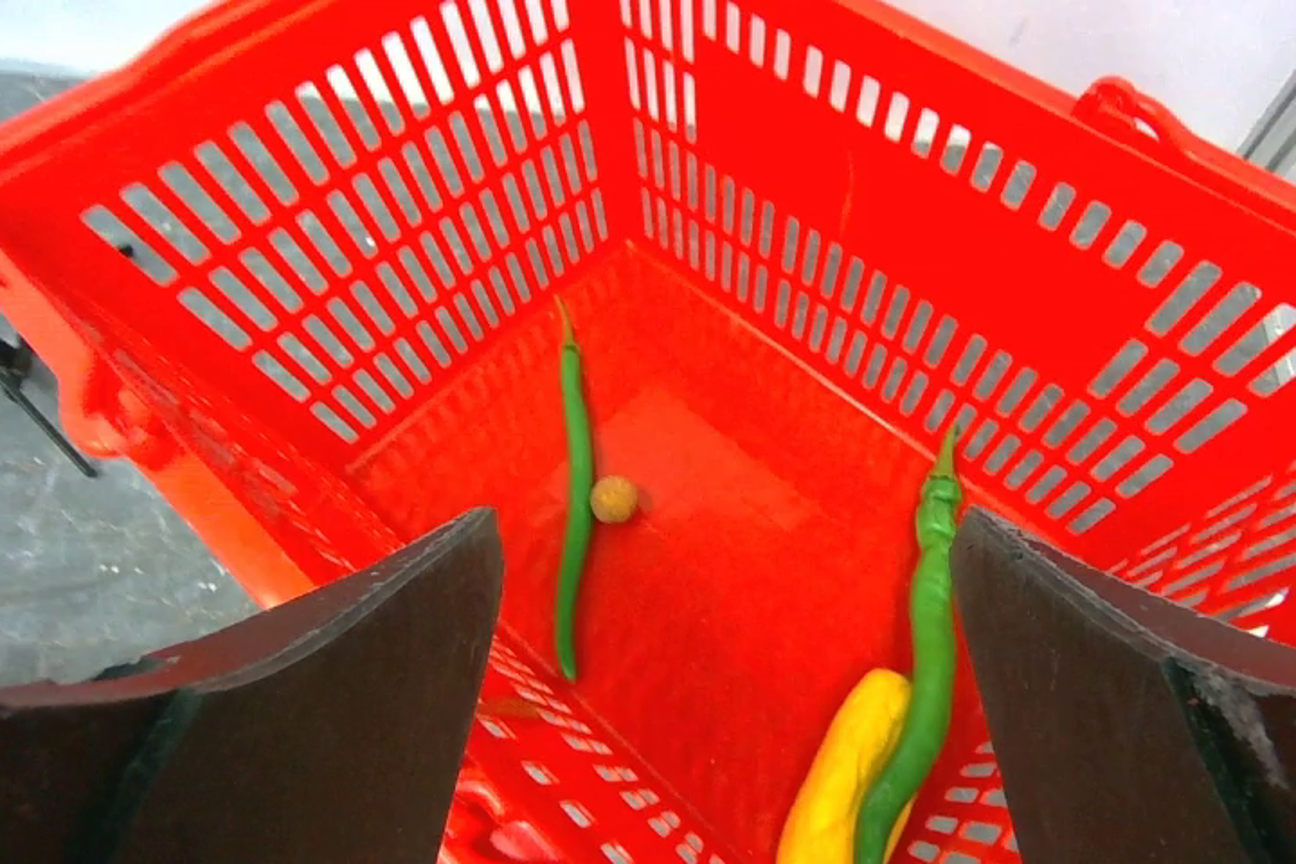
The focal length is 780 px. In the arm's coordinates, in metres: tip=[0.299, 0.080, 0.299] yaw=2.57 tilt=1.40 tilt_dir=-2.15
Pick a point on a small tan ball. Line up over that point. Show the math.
Small tan ball: pixel (612, 495)
Where the gripper would land: (726, 739)
Offset right in the image: about -0.065 m
Offset up in the image: about 0.127 m
Image right, in the arm's axes = (cos(yaw), sin(yaw)) = (cos(2.57), sin(2.57)) = (-0.841, 0.541)
Image up, in the arm's axes = (-sin(yaw), cos(yaw)) = (-0.541, -0.841)
Move = offset right * image right + offset up * image up = -0.065 * (-0.841, 0.541) + 0.127 * (-0.541, -0.841) = (-0.014, -0.142) m
Goal = tip + move = (0.299, 0.080) + (-0.014, -0.142) = (0.285, -0.062) m
Length of the move = sqrt((-0.014)^2 + (-0.142)^2) = 0.143 m
Lined up to begin with (within 0.02 m)? 0.143 >= 0.02, so no
